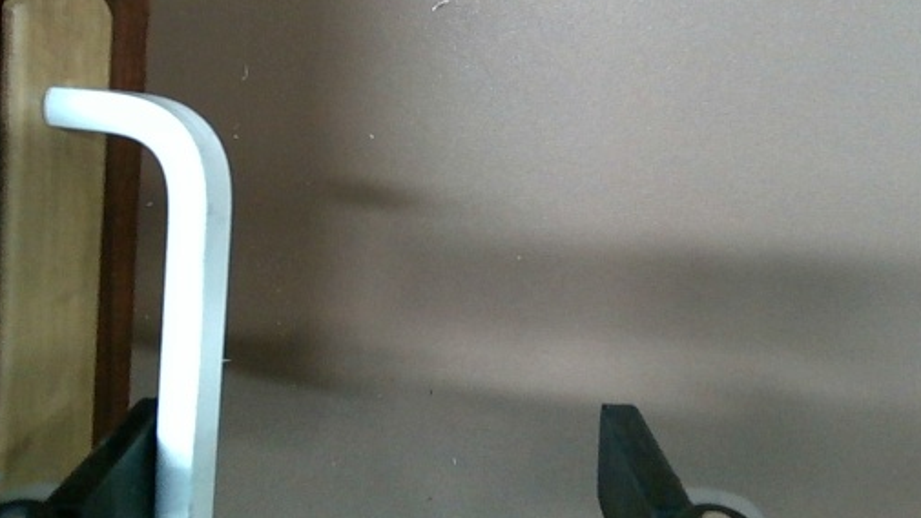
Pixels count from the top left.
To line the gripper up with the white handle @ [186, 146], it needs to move 3.2 centimeters to the left.
